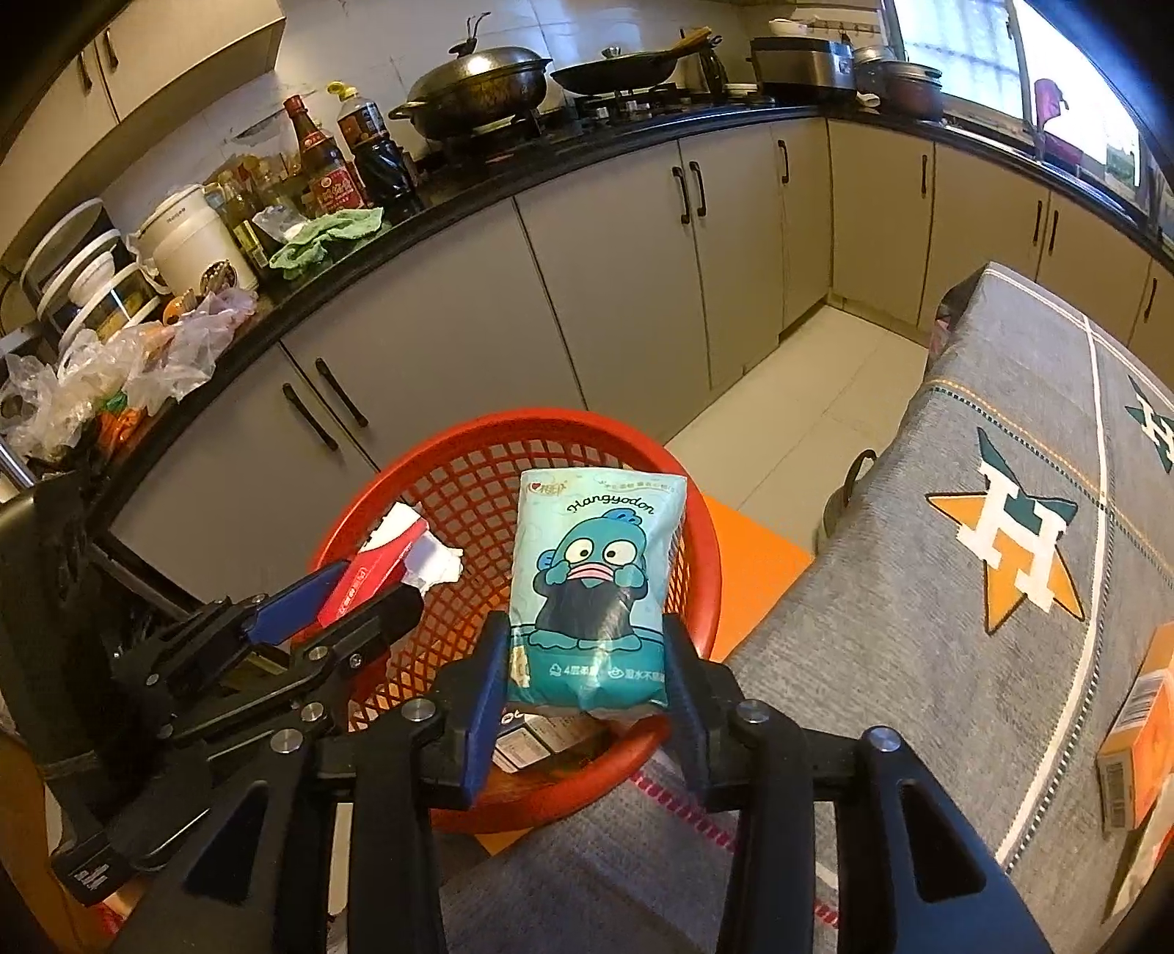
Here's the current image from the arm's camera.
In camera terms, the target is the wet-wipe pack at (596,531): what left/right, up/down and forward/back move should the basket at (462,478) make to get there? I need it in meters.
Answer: right: 0.075, down: 0.024, back: 0.146
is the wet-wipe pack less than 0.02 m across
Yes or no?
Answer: No
